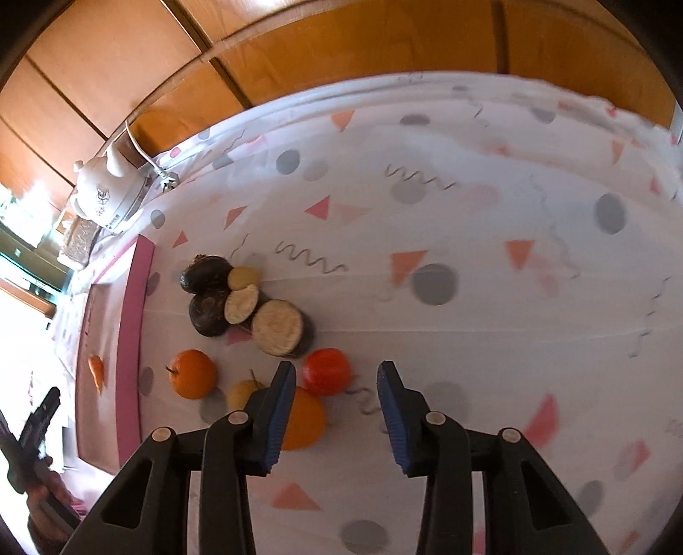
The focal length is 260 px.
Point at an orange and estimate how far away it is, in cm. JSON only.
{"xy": [304, 430], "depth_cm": 12.7}
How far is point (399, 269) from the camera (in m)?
0.17
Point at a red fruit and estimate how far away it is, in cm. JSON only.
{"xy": [328, 374], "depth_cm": 14.1}
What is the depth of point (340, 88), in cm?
26.8
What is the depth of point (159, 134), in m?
0.36
